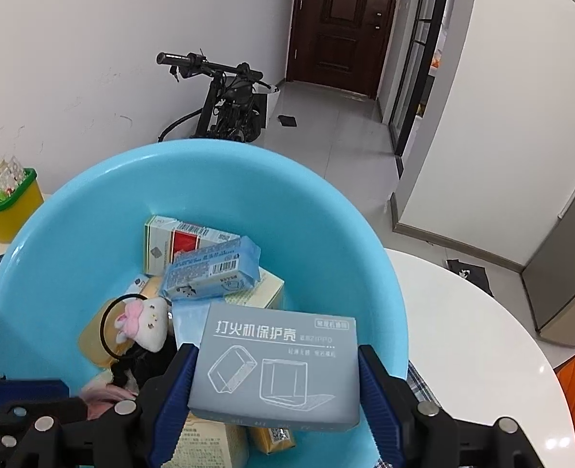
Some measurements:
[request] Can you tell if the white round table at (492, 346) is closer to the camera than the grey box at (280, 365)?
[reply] no
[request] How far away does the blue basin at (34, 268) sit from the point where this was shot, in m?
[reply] 0.177 m
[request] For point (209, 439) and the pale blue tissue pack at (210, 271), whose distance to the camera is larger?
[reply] the pale blue tissue pack at (210, 271)
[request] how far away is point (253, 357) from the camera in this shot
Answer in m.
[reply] 0.102 m
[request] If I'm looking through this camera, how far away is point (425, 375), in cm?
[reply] 27.7 cm
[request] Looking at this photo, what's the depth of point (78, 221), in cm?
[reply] 21.2 cm
